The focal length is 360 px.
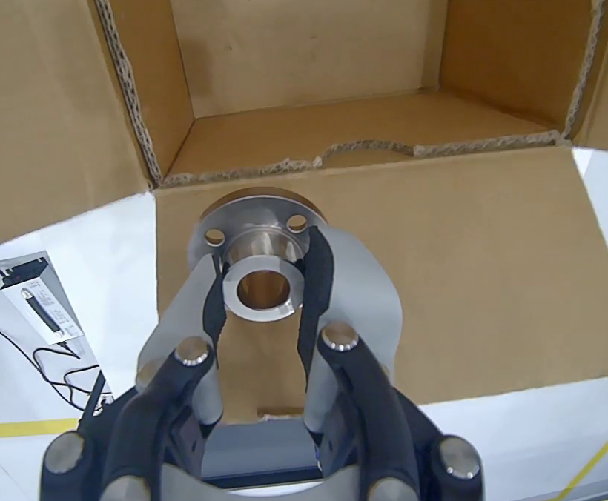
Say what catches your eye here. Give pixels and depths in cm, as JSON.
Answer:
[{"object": "small metal flanged fitting", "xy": [255, 244], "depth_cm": 12.3}]

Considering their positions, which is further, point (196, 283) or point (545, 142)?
point (545, 142)

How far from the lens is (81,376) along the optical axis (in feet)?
4.02

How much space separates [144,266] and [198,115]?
185mm

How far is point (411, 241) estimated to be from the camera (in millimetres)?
172

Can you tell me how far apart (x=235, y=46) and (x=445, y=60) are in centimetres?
17.3

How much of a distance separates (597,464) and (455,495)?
3.32 m

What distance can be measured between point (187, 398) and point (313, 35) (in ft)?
0.96

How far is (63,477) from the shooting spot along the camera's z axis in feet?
0.20

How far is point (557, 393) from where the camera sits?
1785mm

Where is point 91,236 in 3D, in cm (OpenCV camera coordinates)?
(-23.2, -1.5, 36.3)

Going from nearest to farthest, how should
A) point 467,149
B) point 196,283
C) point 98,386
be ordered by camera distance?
point 196,283 < point 467,149 < point 98,386

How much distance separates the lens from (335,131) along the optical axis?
23.0 cm

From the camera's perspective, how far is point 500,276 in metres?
0.17

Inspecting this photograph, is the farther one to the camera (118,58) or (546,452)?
(546,452)

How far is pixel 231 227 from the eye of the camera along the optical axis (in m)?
0.13

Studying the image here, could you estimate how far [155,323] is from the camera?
43.1cm

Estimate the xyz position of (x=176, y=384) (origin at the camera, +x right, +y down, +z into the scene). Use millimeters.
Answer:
(-29, 30, 77)
